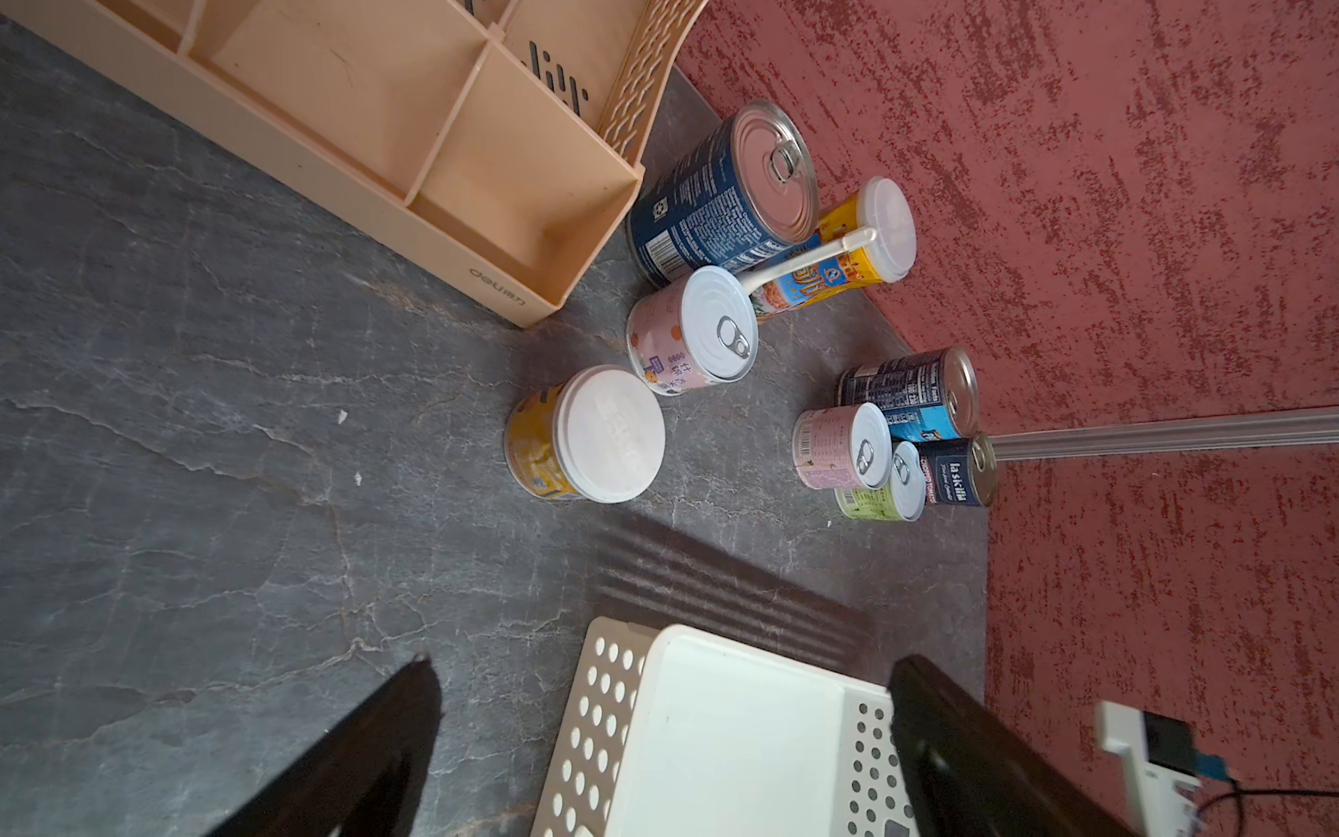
What does the blue-labelled can at pixel (732,207) measure lengthwise? Round it.
I make the blue-labelled can at pixel (732,207) about 14 cm.
